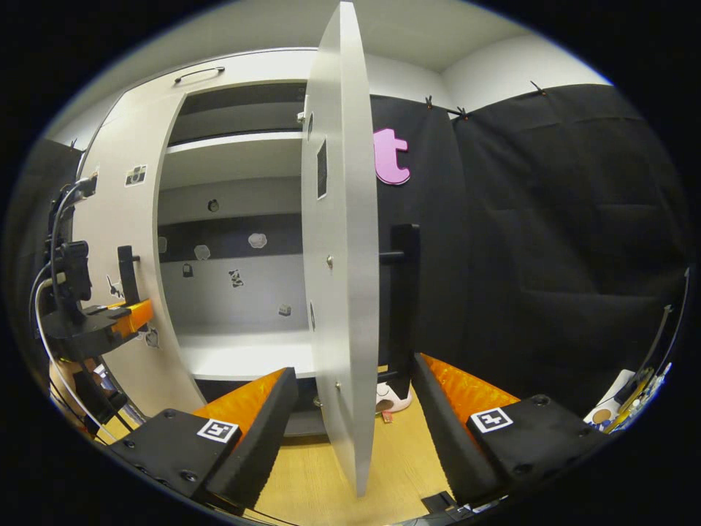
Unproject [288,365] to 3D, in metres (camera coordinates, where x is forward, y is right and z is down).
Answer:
(0.223, -0.066, 0.125)

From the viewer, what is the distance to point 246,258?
33.6cm

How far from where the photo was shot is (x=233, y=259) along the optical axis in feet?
1.08

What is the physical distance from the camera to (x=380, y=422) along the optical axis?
0.31m

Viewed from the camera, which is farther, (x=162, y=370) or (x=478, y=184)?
(x=478, y=184)

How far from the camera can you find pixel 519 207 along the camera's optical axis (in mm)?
429

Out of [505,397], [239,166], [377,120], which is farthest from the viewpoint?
[377,120]

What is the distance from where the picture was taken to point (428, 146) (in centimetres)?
48.7

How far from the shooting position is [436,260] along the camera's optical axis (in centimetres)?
51.8

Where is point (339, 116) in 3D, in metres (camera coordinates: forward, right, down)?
(0.057, -0.003, -0.049)

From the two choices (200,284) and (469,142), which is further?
(469,142)

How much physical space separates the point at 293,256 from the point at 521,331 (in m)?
0.54

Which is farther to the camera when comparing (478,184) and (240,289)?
(478,184)

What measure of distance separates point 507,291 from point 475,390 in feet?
1.66

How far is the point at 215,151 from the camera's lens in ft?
0.62

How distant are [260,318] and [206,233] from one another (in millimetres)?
178

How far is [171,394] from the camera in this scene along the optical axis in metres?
0.16

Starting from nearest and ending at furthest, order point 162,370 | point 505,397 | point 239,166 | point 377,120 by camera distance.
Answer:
1. point 505,397
2. point 162,370
3. point 239,166
4. point 377,120

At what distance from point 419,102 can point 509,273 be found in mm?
553

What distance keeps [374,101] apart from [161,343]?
0.65 meters

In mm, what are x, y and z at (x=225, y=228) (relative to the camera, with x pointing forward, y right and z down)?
(321, -191, -62)

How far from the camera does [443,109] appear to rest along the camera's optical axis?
0.49 metres

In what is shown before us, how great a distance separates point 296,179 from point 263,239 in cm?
11.9
